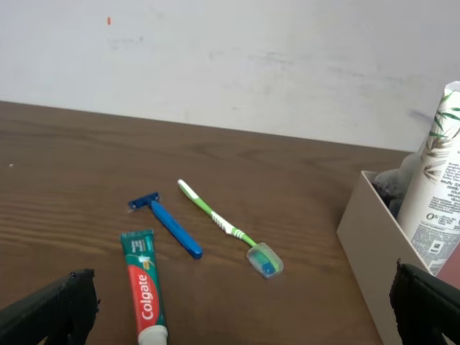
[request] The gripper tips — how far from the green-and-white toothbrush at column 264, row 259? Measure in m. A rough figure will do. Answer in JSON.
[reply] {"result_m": 0.23}
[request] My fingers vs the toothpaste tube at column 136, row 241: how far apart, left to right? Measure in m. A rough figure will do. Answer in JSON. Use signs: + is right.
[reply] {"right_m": -0.10}
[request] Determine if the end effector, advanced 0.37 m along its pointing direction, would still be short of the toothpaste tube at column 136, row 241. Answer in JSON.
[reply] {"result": false}
